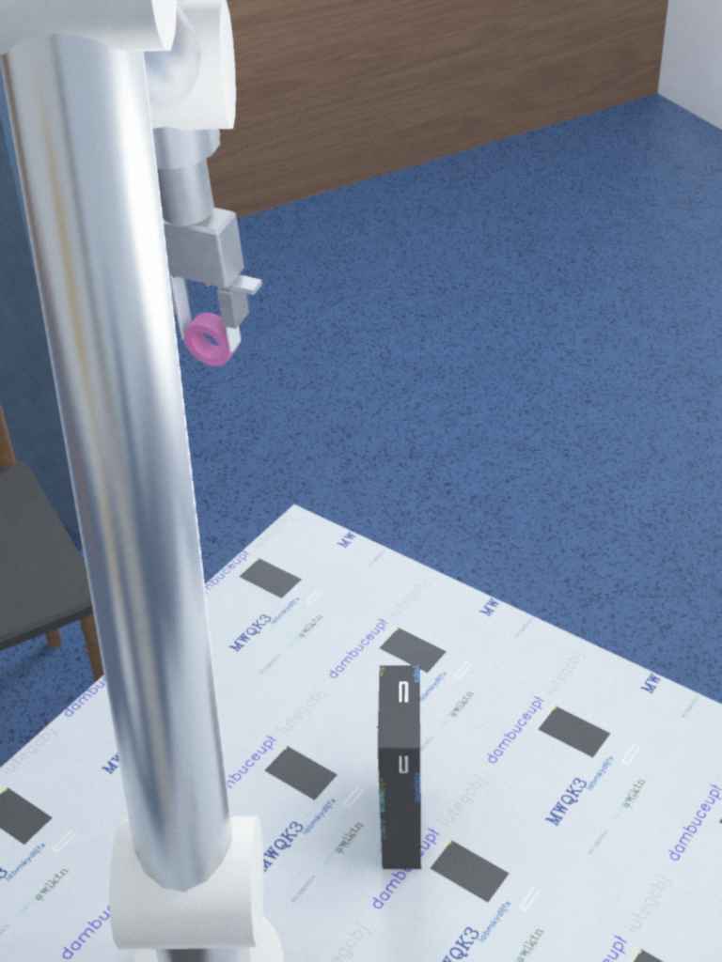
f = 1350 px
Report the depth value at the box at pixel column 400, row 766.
I'd say 1.15 m.
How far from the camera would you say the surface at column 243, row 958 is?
Roughly 1.12 m from the viewpoint.
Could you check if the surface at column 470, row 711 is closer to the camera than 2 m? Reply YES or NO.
YES
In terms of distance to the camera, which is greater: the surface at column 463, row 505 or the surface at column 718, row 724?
The surface at column 463, row 505 is farther.
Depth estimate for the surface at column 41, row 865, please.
I'd say 1.27 m.
